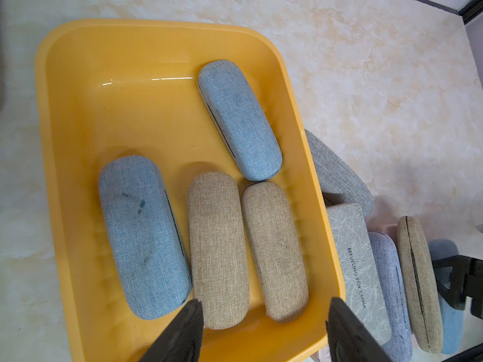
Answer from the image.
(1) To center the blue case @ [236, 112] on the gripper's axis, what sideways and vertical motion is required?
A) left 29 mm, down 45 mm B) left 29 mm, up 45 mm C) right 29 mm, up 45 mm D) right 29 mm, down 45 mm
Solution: B
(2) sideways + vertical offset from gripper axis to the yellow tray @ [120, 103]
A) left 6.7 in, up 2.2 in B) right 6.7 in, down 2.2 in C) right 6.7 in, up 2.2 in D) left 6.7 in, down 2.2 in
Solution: A
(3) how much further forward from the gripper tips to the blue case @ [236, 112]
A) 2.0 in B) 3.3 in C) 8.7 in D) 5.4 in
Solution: C
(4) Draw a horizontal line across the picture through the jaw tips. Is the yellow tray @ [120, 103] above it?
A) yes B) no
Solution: A
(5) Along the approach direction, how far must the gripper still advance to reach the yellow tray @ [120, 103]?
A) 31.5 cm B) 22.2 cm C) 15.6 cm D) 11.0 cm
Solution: B
